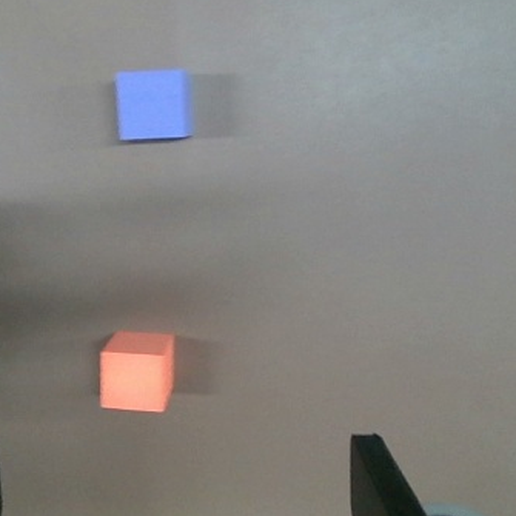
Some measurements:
If the two vertical halves of the frame changed places, would the orange block at [137, 358] be found to the left of the centre line?
no
Should someone who says the orange block at [137, 358] appears left of the gripper in the wrist camera view be corrected?
no
If each half of the frame held a separate inventory, which half's inventory, left or right, would contain the blue block at [154, 96]?
left
